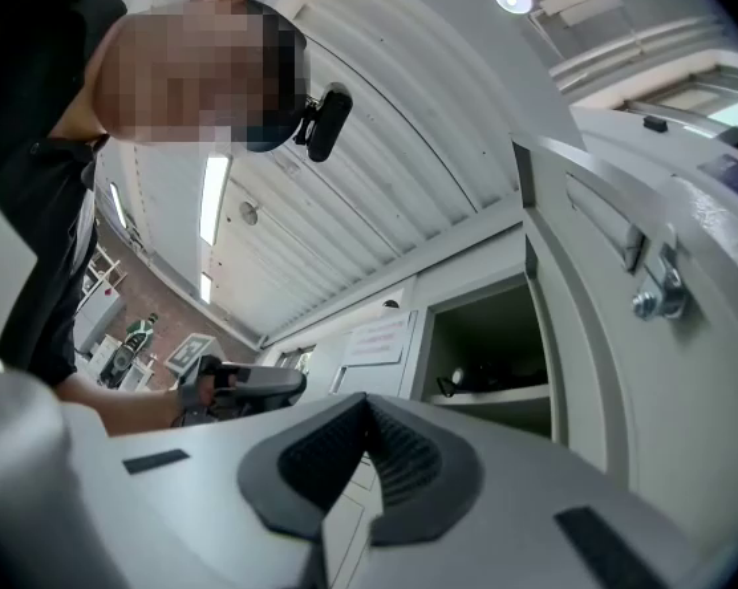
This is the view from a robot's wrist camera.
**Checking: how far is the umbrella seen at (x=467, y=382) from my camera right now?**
The umbrella seen at (x=467, y=382) sits about 1.0 ft away.

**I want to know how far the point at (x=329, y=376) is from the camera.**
Somewhere near 2.1 ft.

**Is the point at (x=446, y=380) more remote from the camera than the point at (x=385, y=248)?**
no

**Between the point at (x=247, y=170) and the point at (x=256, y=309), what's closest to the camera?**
That's the point at (x=247, y=170).

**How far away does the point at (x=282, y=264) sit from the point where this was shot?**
Around 7.4 ft.

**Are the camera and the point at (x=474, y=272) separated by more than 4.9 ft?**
no

